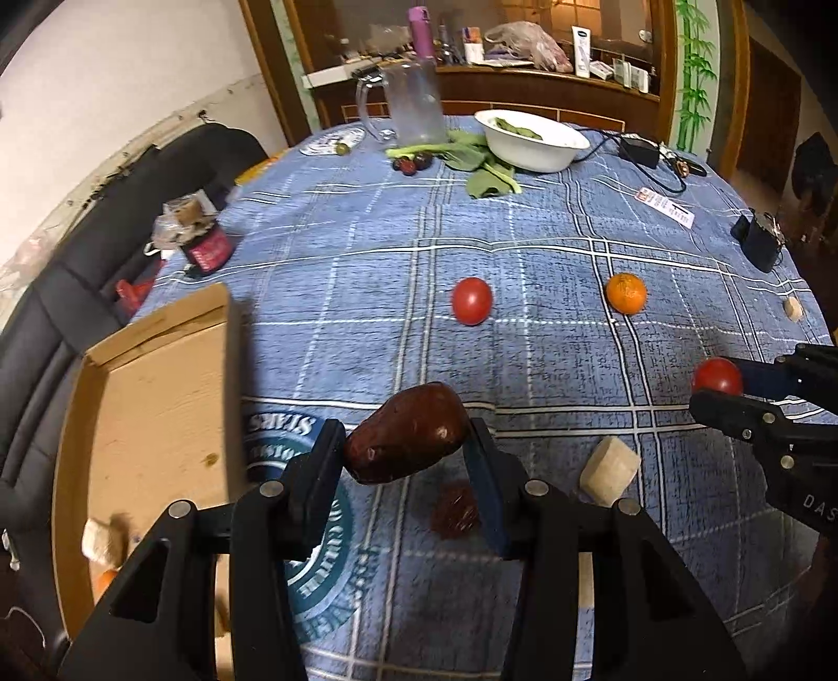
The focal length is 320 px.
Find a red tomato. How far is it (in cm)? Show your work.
Location: (472, 300)
Endpoints: (472, 276), (472, 326)
Span in the image = 326 − 276 = 50 px
Real span ≈ 3.3 cm
Distance = focal length × real span / span in the image = 320 × 3.3 / 50 = 21.1 cm
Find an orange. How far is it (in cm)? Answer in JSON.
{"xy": [625, 292], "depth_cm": 19.1}
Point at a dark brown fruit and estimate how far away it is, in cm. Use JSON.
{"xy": [406, 440], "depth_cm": 10.0}
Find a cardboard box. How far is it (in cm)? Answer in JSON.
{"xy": [152, 414], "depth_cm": 20.7}
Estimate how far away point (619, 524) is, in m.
0.057
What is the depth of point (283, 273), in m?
0.291
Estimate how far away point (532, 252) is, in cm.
24.0
